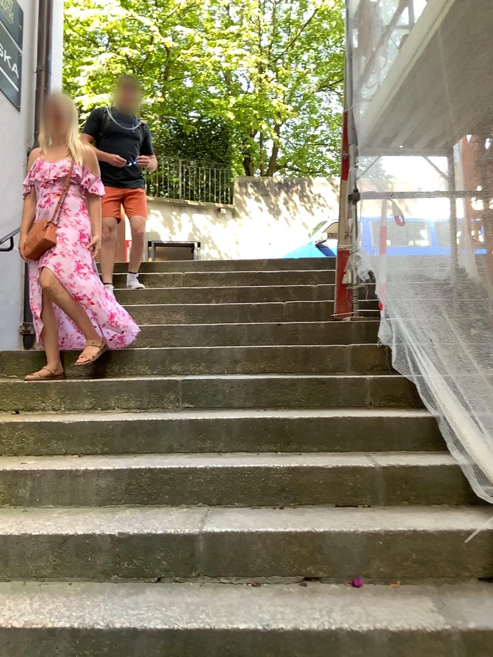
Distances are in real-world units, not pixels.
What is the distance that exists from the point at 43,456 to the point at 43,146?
6.03 ft

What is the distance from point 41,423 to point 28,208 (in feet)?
4.54

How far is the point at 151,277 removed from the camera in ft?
15.3

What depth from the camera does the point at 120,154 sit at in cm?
426

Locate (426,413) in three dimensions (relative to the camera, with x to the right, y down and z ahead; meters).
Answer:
(0.85, 0.41, 2.60)

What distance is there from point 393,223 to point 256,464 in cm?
155

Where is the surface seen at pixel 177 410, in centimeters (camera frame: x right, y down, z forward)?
(-36, 44, 284)

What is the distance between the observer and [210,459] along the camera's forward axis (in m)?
2.34

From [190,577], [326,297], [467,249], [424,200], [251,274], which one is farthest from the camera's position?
[251,274]

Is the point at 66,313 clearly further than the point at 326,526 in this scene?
Yes

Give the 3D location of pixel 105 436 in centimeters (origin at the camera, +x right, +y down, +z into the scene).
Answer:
(-69, 53, 265)

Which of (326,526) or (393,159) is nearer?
(326,526)

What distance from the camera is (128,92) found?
427 cm

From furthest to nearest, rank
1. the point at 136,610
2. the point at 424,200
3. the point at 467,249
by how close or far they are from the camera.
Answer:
the point at 424,200 > the point at 467,249 > the point at 136,610

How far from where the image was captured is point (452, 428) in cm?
227

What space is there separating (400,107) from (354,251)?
1118 millimetres

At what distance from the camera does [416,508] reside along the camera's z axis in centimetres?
209

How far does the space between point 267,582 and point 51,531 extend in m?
0.79

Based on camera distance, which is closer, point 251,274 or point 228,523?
point 228,523

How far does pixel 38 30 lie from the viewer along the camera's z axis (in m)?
3.98

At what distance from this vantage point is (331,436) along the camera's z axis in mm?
2582

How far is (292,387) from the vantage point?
300 cm

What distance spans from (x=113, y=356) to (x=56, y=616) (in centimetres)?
186
